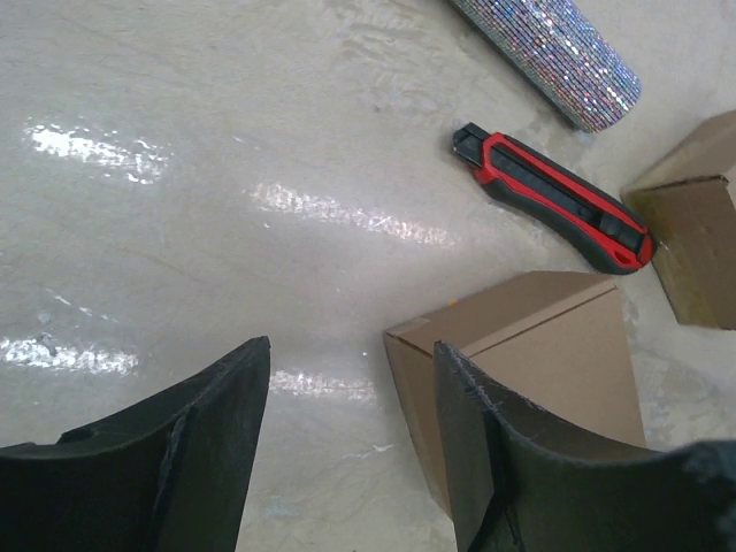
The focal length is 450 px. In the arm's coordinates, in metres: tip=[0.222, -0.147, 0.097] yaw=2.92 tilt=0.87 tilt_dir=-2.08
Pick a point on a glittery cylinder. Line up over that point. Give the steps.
Glittery cylinder: at (547, 39)
Going straight down, the gripper lands at: (303, 324)
Error right in the picture ~ 0.120 m
Error up in the picture ~ 0.149 m
Picture right, in the arm's axes = (cos(yaw), sin(yaw)) = (cos(2.92), sin(2.92)) = (-0.976, 0.220)
Picture up, in the arm's axes = (-sin(yaw), cos(yaw)) = (-0.220, -0.976)
Move = error right * picture right + error up * picture up = 0.120 * (-0.976, 0.220) + 0.149 * (-0.220, -0.976) = (-0.150, -0.119) m
New position = tip + move = (0.222, -0.147) + (-0.150, -0.119) = (0.072, -0.266) m
Length of the move = sqrt((-0.150)**2 + (-0.119)**2) = 0.191 m
Already lined up (within 0.02 m)? 0.191 >= 0.02, so no
